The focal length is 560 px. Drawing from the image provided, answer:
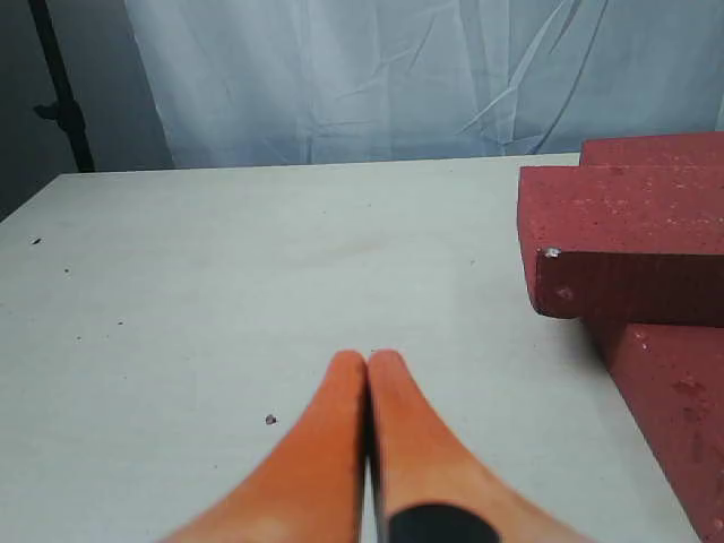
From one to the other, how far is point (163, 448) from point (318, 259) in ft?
0.715

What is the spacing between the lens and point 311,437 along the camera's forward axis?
8.2 centimetres

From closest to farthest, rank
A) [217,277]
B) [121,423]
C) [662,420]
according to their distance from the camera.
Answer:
[662,420] → [121,423] → [217,277]

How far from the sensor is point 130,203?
64.2 cm

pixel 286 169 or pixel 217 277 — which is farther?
pixel 286 169

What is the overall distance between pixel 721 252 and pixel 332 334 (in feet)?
0.824

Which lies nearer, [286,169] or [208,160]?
[286,169]

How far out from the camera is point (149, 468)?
32.5cm

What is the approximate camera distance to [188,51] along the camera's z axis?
0.737 meters

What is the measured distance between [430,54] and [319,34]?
5.65 inches

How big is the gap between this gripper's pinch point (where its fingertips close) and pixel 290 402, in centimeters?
25.6

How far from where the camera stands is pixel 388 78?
2.406 feet

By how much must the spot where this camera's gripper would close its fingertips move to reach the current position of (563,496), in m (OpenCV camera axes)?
(0.105, 0.099, 0.175)

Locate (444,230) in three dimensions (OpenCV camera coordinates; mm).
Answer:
(81, -15, 538)

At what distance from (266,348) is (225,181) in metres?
0.324

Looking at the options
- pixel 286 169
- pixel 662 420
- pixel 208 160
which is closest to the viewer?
pixel 662 420

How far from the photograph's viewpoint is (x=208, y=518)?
0.063 meters

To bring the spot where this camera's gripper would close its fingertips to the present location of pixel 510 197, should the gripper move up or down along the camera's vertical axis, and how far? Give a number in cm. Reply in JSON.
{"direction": "up", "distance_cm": 8.3}

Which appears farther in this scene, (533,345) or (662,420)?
(533,345)

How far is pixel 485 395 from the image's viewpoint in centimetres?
35.8

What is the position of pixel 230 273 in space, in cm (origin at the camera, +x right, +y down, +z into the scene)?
(-11.6, 2.4, 49.8)

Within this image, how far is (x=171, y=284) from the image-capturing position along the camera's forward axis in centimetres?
49.1

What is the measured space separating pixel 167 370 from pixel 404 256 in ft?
0.724

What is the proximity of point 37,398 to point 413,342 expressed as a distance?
10.22 inches

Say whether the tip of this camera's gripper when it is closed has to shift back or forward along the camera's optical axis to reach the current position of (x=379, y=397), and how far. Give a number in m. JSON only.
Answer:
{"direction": "back", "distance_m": 0.025}

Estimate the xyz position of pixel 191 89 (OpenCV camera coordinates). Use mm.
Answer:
(-230, -213, 764)

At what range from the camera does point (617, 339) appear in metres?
0.341
